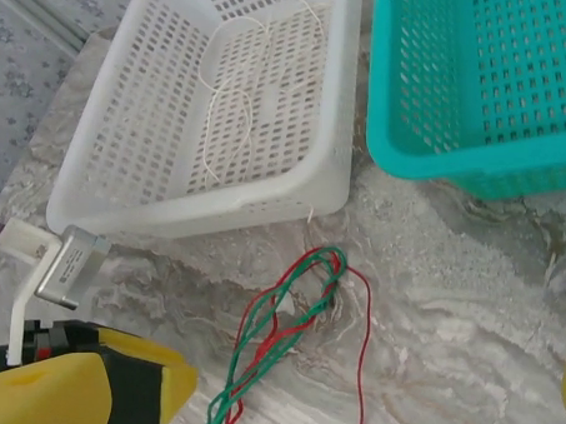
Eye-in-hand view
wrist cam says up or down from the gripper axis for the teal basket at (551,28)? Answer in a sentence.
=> Go up.
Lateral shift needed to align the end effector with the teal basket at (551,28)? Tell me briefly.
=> 7 in to the right or so.
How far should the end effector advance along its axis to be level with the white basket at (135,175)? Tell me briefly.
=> Around 14 in forward.
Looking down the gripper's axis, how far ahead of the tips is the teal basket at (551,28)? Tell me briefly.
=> Estimated 13 in.
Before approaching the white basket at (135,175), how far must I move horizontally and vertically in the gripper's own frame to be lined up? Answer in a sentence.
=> Move 7 in to the left and 4 in down.
